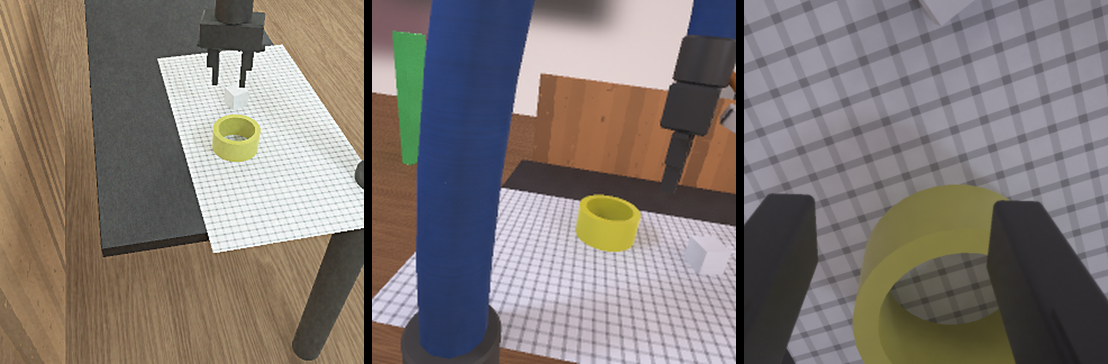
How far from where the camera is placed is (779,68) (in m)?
0.194

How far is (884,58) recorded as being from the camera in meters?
0.194

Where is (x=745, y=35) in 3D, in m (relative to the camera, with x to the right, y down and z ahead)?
(-0.081, -0.066, 0.188)

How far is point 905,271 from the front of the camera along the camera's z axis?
0.588 ft

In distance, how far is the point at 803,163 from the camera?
21.1cm

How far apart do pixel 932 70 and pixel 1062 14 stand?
0.201 ft

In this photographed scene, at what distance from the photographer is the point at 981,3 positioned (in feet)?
0.615

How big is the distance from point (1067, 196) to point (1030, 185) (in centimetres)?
2.1

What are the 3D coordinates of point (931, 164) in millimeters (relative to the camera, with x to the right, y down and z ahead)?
(3, -9, 213)

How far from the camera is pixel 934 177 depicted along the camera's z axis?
216mm

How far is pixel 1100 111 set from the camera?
0.207 m

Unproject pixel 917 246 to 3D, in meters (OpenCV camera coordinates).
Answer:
(-0.003, 0.026, 0.175)

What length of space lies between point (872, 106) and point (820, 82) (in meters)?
0.026

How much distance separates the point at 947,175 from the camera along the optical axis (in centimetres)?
21.6

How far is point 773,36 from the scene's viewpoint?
0.188 metres
